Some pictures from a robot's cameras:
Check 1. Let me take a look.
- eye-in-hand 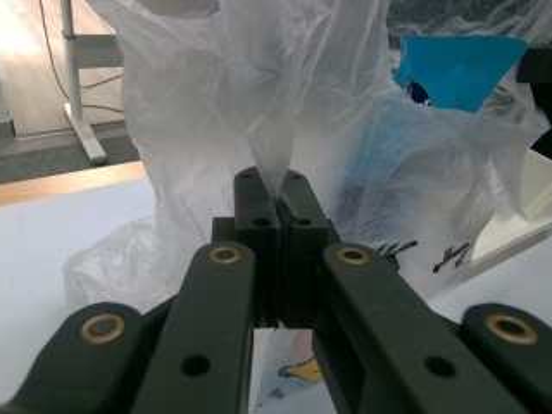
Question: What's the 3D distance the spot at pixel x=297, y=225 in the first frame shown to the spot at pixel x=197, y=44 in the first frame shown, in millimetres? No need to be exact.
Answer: ~76 mm.

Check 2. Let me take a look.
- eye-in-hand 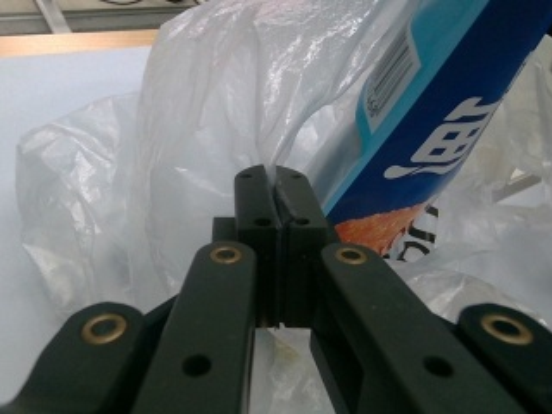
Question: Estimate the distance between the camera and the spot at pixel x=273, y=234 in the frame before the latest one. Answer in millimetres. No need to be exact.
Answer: ~85 mm.

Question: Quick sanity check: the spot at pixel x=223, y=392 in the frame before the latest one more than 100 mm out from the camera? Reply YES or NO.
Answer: NO.

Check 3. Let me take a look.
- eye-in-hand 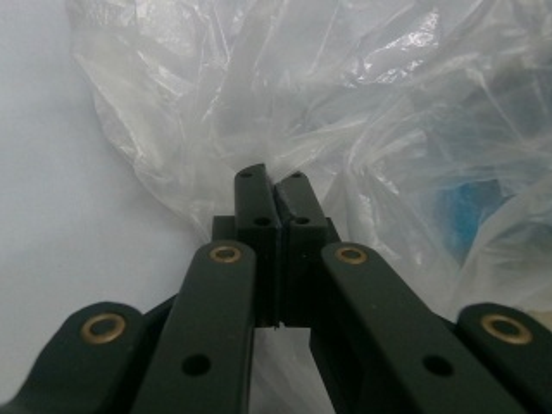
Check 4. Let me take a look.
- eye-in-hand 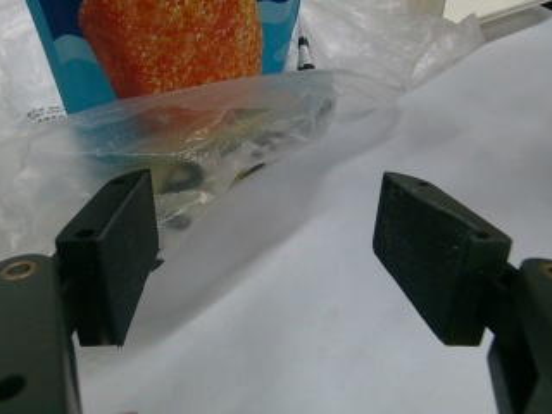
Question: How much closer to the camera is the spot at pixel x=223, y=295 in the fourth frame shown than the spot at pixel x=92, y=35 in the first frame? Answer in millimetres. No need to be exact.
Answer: 1316 mm.

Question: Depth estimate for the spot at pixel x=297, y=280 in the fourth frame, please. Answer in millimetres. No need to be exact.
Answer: ~184 mm.

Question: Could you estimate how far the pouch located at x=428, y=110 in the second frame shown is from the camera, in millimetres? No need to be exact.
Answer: ~118 mm.

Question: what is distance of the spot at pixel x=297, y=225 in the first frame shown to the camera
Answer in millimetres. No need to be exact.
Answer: ~86 mm.

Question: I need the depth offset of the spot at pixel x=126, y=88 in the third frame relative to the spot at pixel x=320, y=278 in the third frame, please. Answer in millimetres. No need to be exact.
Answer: ~24 mm.

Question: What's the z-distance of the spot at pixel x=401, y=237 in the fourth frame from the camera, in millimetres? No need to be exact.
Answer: ~98 mm.

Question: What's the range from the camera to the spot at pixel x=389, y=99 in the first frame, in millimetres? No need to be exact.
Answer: ~126 mm.

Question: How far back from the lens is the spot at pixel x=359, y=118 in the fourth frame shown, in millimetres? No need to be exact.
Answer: ~277 mm.

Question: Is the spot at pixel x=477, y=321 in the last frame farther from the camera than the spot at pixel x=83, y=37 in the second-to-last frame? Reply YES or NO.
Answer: NO.

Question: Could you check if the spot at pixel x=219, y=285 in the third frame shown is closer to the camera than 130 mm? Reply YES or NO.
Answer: YES.

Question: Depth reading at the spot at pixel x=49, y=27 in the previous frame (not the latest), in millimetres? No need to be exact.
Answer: ~119 mm.

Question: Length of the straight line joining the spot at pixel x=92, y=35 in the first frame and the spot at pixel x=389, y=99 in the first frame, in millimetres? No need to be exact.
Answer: ~1721 mm.

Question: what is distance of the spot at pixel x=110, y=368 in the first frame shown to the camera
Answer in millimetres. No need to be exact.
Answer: ~50 mm.

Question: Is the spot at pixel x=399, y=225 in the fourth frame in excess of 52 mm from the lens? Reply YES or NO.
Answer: YES.

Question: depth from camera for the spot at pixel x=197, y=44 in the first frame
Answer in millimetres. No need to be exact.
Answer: ~123 mm.

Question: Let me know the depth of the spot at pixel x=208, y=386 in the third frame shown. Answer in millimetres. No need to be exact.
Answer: ~47 mm.

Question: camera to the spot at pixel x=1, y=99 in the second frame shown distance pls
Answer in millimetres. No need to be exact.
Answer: ~268 mm.

